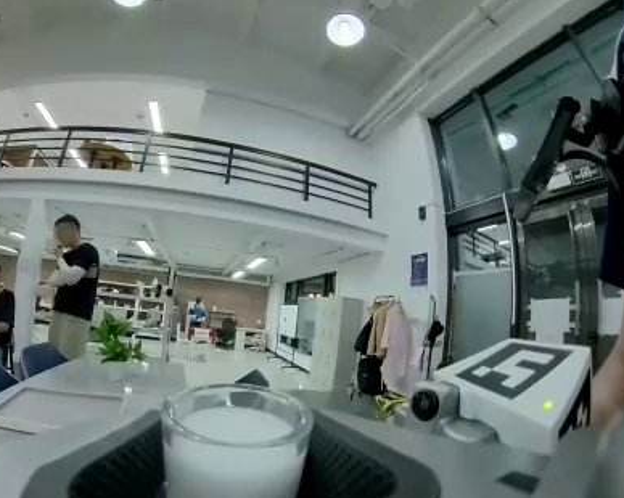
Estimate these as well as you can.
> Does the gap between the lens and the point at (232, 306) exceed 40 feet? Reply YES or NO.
NO
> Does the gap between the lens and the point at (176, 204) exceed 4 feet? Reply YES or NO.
YES
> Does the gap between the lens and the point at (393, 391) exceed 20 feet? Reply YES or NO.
NO
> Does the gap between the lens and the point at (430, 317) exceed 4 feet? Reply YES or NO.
YES
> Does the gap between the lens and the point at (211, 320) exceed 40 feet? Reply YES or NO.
NO
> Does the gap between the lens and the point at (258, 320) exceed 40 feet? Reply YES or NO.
NO
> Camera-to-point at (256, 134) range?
13.2 feet
